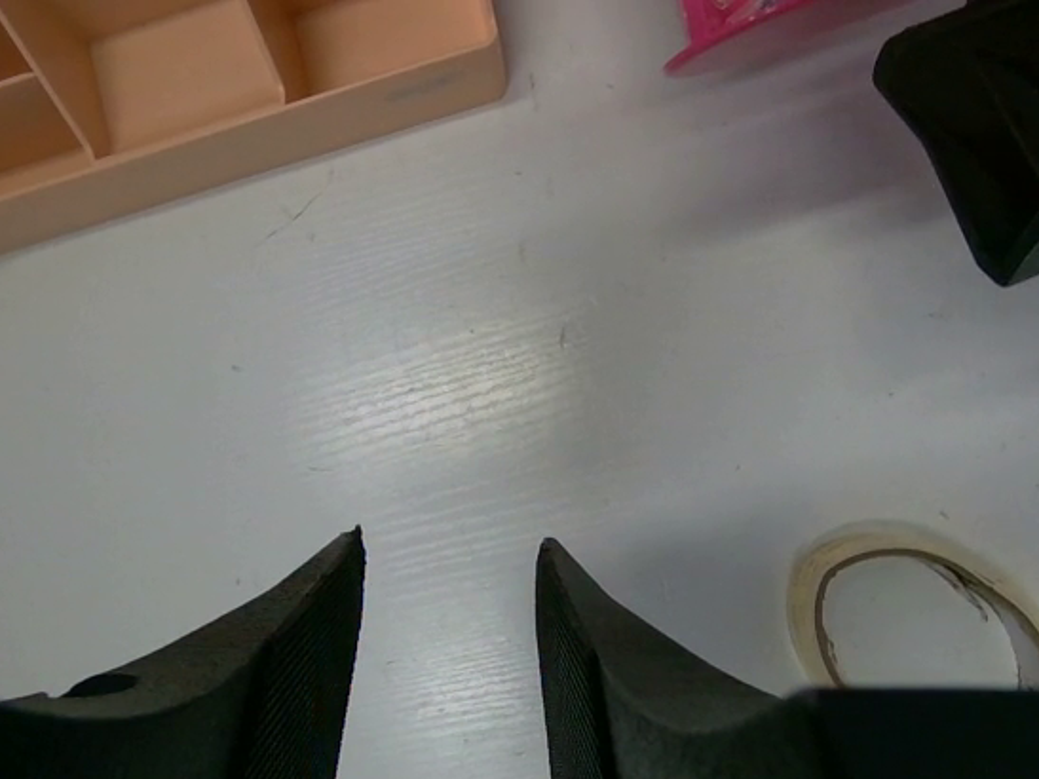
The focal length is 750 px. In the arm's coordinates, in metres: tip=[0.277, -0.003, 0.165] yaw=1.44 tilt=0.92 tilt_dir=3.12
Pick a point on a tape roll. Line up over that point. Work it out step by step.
Tape roll: at (979, 580)
Spot straight below the gripper: (516, 515)
Error right in the image ≈ 0.178 m
Error up in the image ≈ -0.022 m
Image right, in the arm's axes = (cos(yaw), sin(yaw)) = (cos(1.44), sin(1.44)) = (0.130, 0.991)
Image up, in the arm's axes = (-sin(yaw), cos(yaw)) = (-0.991, 0.130)
Move = error right × image right + error up × image up = 0.178 × (0.130, 0.991) + (-0.022) × (-0.991, 0.130) = (0.045, 0.174) m
Target = tip + move = (0.277, -0.003) + (0.045, 0.174) = (0.322, 0.171) m
Length of the move = √(0.045² + 0.174²) = 0.180 m
Lined up already (within 0.02 m)? 0.180 ≥ 0.02, so no
